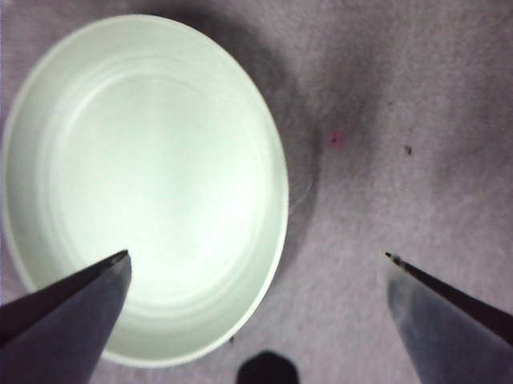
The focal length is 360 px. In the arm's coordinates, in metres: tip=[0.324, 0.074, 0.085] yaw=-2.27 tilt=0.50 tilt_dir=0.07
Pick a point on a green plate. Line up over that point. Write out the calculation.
Green plate: pixel (145, 184)
Where the gripper would land: (308, 234)
Gap right in the image ~ -0.109 m
Gap up in the image ~ 0.027 m
Image right, in the arm's axes = (cos(yaw), sin(yaw)) = (cos(-2.27), sin(-2.27)) = (-0.644, -0.765)
Image up, in the arm's axes = (-sin(yaw), cos(yaw)) = (0.765, -0.644)
Move = gap right * image right + gap up * image up = -0.109 * (-0.644, -0.765) + 0.027 * (0.765, -0.644) = (0.091, 0.066) m
Target = tip + move = (0.324, 0.074) + (0.091, 0.066) = (0.415, 0.140) m
Distance to move = sqrt(0.091**2 + 0.066**2) = 0.112 m
Lined up before the move (within 0.02 m)? 0.112 >= 0.02, so no
